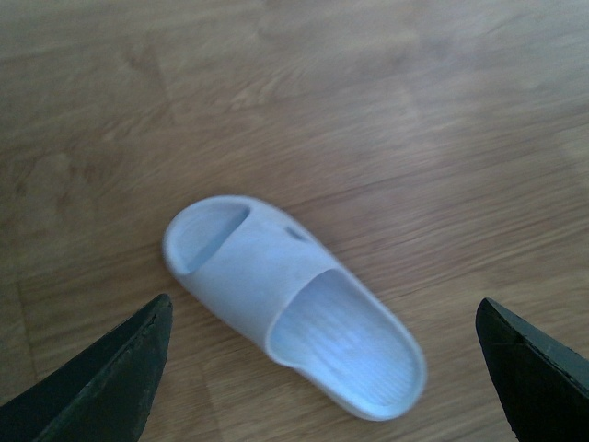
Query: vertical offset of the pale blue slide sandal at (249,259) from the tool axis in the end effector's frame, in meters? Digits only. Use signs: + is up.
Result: -0.096
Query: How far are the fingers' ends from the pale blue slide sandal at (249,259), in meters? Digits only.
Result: 0.190
